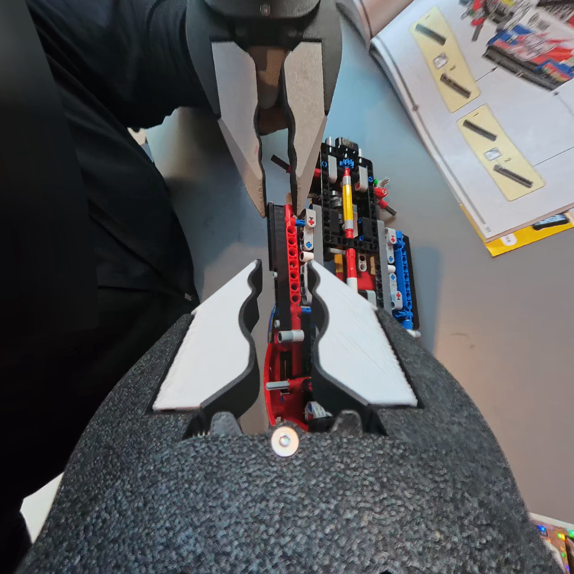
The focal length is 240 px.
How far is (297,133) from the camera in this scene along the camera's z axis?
15.5cm

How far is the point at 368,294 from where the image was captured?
0.19 meters

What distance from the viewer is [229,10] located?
0.14 m

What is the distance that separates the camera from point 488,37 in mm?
202

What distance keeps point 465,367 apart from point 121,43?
1.660 feet

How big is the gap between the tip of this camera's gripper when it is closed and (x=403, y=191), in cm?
16.7

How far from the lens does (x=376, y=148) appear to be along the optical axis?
258 millimetres

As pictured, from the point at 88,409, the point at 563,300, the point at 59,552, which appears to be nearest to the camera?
the point at 59,552

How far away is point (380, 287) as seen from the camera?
0.20m

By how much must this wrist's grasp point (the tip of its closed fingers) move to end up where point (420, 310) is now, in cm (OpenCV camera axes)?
(12.4, 3.6, 6.9)

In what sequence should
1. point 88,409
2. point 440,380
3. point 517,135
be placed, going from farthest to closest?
point 88,409
point 517,135
point 440,380

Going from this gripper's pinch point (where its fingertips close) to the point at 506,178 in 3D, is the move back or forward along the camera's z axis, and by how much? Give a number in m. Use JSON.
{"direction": "forward", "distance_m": 0.048}

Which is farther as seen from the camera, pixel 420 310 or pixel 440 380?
pixel 420 310

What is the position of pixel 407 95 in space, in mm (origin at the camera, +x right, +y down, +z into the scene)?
(114, -183, 229)

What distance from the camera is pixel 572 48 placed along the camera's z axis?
18.5cm

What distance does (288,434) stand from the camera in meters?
0.05

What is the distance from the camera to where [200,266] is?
0.37m

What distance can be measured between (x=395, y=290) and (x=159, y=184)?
0.36 m

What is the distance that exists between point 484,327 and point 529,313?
1.20 inches

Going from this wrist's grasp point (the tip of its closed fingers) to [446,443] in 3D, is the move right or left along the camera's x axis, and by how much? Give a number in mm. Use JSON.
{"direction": "right", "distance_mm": 37}

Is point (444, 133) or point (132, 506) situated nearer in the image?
point (132, 506)

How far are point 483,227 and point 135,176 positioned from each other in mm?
392

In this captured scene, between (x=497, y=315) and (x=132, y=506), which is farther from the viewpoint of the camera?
(x=497, y=315)

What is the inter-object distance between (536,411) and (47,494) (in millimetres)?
777

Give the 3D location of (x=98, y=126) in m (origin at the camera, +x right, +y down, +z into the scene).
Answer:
(-0.230, -0.196, 0.294)

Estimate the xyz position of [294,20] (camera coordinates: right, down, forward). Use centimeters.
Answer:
(0.4, -15.9, 14.4)

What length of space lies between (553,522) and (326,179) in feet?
0.97
